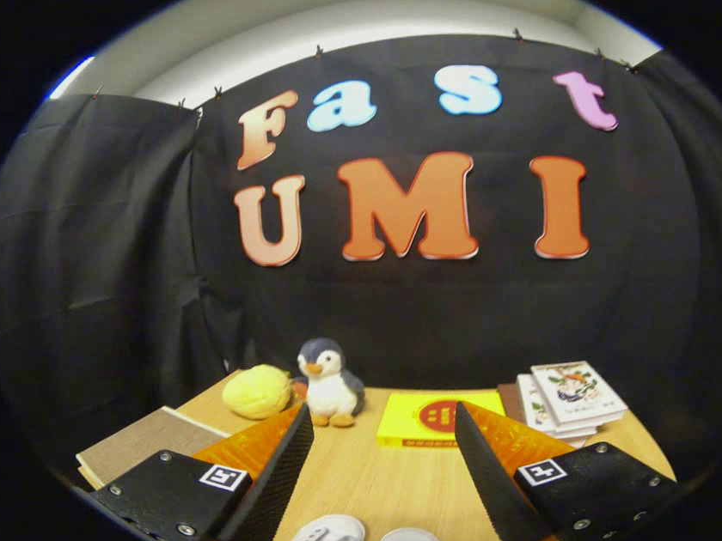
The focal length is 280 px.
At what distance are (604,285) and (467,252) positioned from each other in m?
0.420

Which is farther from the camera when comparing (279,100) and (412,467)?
(279,100)

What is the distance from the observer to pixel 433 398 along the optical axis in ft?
1.750

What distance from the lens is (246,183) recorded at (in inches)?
36.84

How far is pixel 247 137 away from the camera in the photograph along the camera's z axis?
0.918 meters

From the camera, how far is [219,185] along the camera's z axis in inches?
38.95

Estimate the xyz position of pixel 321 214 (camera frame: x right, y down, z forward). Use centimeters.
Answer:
(-11.9, -19.6, 83.5)

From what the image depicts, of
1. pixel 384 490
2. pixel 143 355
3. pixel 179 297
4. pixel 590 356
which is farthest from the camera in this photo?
pixel 179 297

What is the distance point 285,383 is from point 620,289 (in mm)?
949

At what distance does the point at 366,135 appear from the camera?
2.483 ft

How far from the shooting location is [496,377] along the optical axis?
691mm

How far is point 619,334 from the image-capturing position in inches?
21.18

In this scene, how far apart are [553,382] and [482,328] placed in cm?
28.2

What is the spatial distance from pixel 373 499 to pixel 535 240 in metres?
0.743

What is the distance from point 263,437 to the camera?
0.098 m

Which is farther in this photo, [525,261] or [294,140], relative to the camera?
[294,140]

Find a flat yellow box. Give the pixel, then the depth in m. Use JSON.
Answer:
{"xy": [415, 422], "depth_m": 0.459}

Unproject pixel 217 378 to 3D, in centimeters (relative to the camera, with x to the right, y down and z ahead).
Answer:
(-60.1, 49.2, 97.6)
